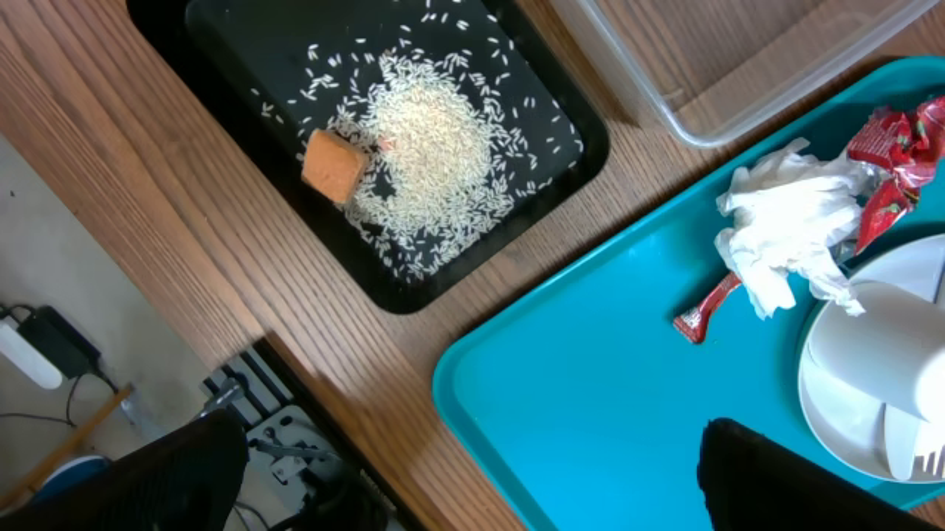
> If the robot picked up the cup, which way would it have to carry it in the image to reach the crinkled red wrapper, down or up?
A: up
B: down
A: up
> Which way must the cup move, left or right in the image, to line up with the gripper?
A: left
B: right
A: left
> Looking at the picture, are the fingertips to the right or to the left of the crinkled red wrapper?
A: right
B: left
B: left
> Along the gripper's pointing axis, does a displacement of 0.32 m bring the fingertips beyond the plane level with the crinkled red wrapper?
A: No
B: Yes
B: Yes
